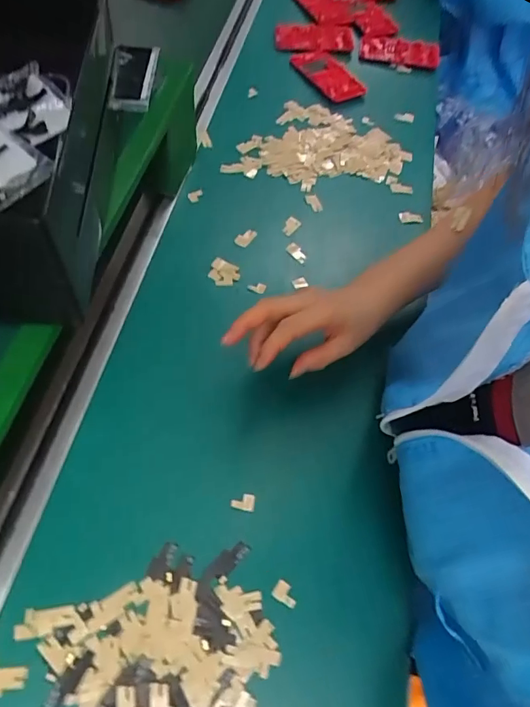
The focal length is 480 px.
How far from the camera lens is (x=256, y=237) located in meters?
0.553

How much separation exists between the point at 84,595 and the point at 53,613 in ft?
0.073

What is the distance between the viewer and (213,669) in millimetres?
344

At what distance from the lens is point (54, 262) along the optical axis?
0.296 metres

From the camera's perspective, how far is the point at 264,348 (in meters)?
0.387

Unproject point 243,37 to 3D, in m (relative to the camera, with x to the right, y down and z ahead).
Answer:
(-0.034, -0.489, 0.751)

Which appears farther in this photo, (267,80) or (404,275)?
(267,80)

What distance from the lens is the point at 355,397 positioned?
0.474 metres

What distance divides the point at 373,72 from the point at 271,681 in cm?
76.6

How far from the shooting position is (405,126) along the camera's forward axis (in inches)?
26.50

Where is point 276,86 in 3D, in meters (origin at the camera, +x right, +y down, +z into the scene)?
(0.018, -0.419, 0.760)

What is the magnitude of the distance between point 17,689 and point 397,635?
10.68 inches

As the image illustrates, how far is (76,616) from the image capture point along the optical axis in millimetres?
354

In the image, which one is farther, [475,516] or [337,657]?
[337,657]

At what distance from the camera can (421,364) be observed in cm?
36.2

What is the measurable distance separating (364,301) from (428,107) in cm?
42.6

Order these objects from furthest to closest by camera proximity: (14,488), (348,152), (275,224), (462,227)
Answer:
(348,152)
(275,224)
(462,227)
(14,488)

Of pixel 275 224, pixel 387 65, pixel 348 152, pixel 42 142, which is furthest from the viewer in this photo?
pixel 387 65

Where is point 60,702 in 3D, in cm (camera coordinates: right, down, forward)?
(-13.9, 23.6, 32.9)

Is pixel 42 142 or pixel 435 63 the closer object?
pixel 42 142

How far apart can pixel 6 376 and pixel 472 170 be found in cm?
89.8

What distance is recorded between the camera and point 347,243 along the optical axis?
570mm

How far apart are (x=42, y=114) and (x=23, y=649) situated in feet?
1.232
